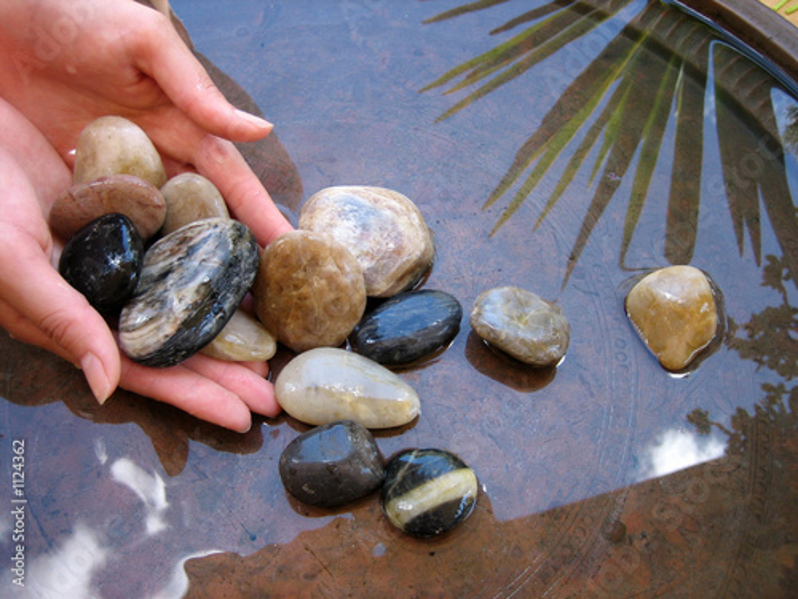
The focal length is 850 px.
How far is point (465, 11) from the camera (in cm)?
45.4
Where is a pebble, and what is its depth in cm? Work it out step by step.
Pixel: (187, 291)
Endpoints: (134, 360), (241, 224)
Apparent span = √((241 - 134)² + (360 - 224)²) = 173 px
Physical span ≈ 6.2 cm
Depth = focal length · physical span / apparent span = 850 · 6.2 / 173 = 30.5 cm
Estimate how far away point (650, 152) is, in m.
0.40
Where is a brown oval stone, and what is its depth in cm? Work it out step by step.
Pixel: (374, 234)
Endpoints: (315, 194), (425, 270)
Apparent span = √((425 - 315)² + (270 - 194)²) = 134 px
Physical span ≈ 5.5 cm
Depth = focal length · physical span / apparent span = 850 · 5.5 / 134 = 34.9 cm
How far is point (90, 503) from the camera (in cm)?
30.3
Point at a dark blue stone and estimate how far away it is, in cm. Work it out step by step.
Pixel: (409, 328)
Endpoints: (353, 347), (462, 307)
Apparent span = √((462 - 353)² + (347 - 307)²) = 116 px
Physical span ≈ 4.5 cm
Depth = focal length · physical span / apparent span = 850 · 4.5 / 116 = 33.0 cm
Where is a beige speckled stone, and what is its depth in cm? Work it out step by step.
Pixel: (345, 390)
Endpoints: (278, 379), (420, 404)
Apparent span = √((420 - 278)² + (404 - 379)²) = 144 px
Physical span ≈ 5.3 cm
Depth = focal length · physical span / apparent span = 850 · 5.3 / 144 = 31.3 cm
